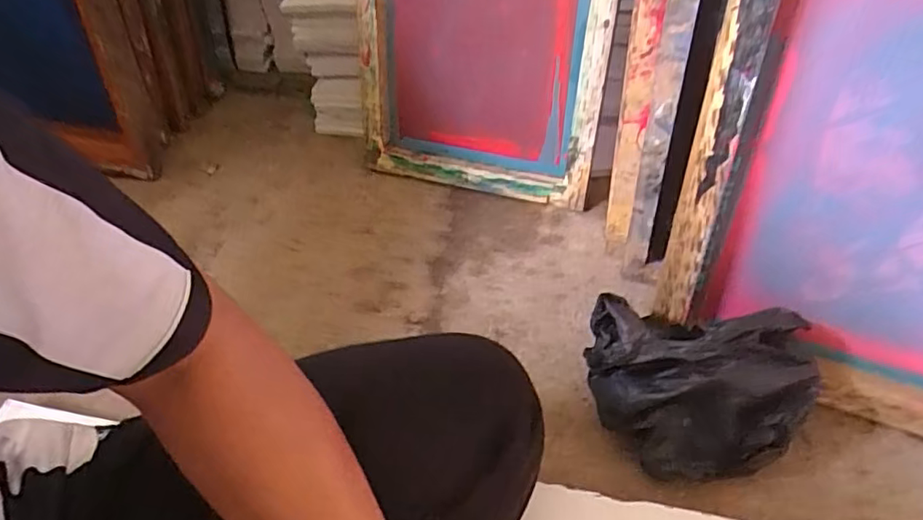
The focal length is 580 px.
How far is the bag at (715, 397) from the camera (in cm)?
56.6
